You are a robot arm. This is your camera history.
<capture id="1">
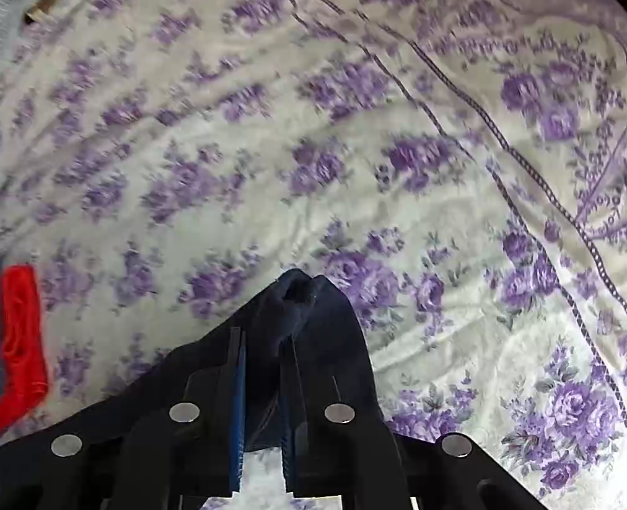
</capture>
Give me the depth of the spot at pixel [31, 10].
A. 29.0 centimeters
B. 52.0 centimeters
A
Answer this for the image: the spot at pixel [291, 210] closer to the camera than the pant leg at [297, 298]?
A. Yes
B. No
B
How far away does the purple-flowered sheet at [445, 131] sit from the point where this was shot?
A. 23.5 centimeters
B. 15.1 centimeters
A
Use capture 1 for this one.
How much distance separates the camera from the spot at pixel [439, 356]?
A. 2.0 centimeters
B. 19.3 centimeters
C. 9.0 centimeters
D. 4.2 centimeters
B
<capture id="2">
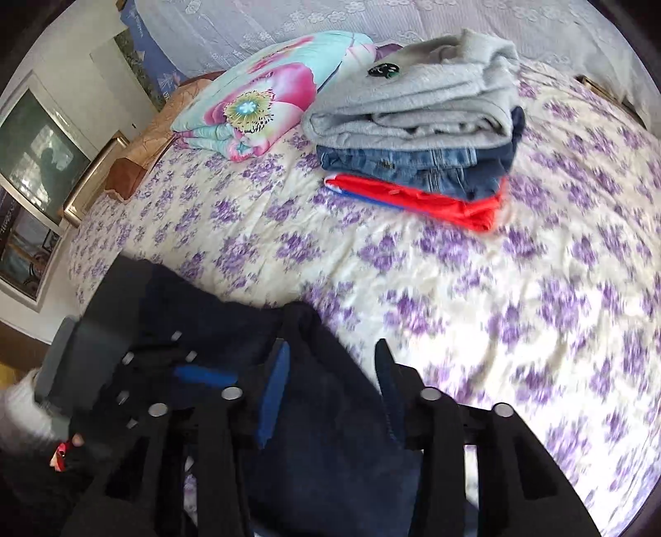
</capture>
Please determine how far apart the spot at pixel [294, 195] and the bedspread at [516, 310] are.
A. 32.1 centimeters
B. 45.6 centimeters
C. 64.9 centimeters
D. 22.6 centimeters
A
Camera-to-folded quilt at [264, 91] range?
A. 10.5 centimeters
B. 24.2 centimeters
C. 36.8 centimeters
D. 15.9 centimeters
C
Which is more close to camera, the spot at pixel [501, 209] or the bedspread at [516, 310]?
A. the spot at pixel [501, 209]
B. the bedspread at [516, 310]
B
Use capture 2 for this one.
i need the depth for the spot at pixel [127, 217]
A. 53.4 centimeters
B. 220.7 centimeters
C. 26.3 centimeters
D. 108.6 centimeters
A
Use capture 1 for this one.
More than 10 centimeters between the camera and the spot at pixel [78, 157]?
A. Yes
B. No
A
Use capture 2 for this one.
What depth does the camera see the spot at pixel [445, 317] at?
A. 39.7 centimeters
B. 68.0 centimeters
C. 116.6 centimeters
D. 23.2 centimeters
D
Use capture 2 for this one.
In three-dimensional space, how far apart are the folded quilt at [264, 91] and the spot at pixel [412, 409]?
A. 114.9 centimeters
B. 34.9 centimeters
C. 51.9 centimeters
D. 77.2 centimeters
C
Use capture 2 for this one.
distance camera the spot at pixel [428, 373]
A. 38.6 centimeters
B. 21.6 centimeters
B
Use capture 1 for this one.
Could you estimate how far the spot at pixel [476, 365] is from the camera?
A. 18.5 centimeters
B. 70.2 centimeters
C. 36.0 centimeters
A
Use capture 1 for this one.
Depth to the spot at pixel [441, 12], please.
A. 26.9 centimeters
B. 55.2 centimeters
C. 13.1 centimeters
A
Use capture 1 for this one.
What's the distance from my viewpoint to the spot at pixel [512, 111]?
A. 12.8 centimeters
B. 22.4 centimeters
B
